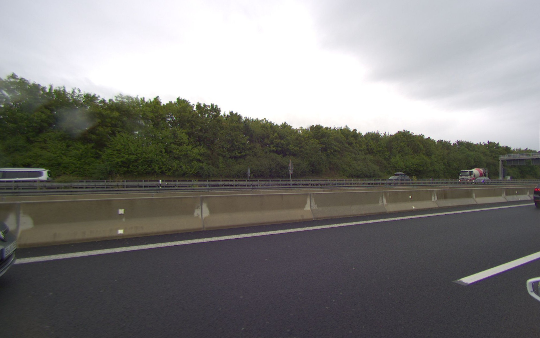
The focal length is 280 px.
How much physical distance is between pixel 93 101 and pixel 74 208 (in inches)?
1733

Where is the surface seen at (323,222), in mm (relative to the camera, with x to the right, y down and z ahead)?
(1465, 1403, 7857)

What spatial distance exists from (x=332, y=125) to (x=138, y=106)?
46.4m

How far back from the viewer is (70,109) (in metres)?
38.7

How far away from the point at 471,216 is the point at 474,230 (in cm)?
303

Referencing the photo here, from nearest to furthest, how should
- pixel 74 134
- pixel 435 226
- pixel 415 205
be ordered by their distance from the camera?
pixel 435 226
pixel 415 205
pixel 74 134

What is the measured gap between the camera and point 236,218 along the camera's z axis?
7.42 meters

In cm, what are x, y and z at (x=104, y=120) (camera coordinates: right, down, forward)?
(-2372, -690, 3929)

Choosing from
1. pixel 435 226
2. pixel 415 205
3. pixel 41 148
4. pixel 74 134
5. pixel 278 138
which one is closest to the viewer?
pixel 435 226

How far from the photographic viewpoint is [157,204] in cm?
653

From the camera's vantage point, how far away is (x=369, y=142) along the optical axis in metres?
72.7

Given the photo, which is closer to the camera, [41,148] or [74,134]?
[41,148]

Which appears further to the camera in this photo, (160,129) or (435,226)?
(160,129)

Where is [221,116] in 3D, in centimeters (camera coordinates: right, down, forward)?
(-1074, -1127, 5920)

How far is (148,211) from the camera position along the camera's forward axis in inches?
253

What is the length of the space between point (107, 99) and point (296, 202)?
41753 mm

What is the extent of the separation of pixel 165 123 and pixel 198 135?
5582 mm

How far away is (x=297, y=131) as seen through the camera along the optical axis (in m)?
58.7

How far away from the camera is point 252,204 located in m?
7.76

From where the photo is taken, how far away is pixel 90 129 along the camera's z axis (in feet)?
129

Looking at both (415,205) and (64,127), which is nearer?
(415,205)

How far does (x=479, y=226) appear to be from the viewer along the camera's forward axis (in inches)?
298

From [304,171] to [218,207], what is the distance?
1891 inches
